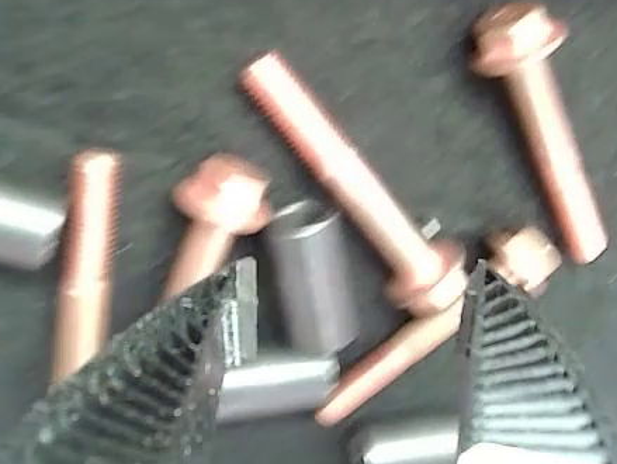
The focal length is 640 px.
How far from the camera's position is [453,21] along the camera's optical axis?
13.7 cm

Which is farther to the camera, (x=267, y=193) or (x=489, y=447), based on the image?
(x=267, y=193)

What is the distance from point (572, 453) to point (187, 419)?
0.05 metres

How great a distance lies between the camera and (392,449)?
0.17 meters

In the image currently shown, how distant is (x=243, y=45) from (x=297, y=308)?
5.8 cm

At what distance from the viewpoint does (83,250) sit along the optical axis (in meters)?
0.13

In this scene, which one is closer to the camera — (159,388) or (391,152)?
(159,388)

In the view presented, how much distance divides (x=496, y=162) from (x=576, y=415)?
74 millimetres

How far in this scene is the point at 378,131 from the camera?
5.58 inches

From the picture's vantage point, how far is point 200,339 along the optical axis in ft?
0.37

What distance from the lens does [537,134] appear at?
143 millimetres

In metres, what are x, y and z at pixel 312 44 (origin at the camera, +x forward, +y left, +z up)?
(0.133, -0.001, 0.039)

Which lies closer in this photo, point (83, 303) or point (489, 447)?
point (489, 447)

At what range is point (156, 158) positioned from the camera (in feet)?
0.44

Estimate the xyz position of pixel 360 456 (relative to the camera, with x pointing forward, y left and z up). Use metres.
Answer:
(0.166, -0.013, -0.057)

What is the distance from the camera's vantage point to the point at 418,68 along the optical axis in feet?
0.46

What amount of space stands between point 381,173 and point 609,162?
0.06m

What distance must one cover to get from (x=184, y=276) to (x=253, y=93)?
0.04m

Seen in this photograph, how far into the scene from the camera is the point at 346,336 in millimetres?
147

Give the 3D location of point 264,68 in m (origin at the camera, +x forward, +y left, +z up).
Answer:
(0.126, 0.009, 0.033)

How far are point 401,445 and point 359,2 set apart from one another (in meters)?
0.11
